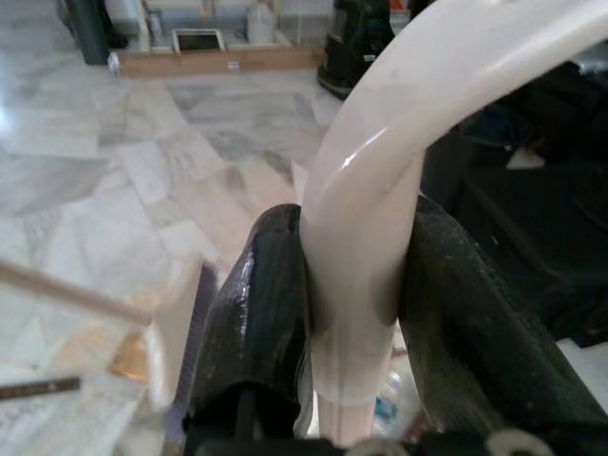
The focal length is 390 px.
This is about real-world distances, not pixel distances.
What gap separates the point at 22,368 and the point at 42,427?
0.15 metres

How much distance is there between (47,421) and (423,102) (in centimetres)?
89.6

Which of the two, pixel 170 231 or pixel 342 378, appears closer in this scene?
pixel 342 378

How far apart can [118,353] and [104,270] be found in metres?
0.24

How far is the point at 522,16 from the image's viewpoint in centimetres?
8.3

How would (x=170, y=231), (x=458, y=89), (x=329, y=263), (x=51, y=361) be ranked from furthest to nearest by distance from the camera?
1. (x=170, y=231)
2. (x=51, y=361)
3. (x=458, y=89)
4. (x=329, y=263)

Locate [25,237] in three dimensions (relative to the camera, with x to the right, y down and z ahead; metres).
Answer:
(-0.745, 0.038, 1.019)

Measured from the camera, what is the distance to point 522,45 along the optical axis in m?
0.08

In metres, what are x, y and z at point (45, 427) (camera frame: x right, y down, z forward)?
(-0.478, 0.377, 0.706)

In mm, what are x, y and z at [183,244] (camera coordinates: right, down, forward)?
(-328, 59, 1039)

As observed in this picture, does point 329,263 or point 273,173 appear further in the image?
point 273,173

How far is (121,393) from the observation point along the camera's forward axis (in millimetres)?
758

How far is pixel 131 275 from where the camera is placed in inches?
37.52

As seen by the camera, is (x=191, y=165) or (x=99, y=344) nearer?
(x=99, y=344)

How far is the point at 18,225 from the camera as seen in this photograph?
1049 mm

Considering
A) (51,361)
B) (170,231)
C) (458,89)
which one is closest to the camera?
(458,89)

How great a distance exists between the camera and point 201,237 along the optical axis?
1.06m

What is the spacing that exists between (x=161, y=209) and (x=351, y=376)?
3.709ft

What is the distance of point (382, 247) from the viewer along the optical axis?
0.07m

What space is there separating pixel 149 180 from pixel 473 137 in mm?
981

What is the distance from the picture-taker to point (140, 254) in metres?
1.01

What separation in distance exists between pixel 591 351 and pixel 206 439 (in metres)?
1.12

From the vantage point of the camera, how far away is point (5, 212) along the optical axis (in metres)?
1.08
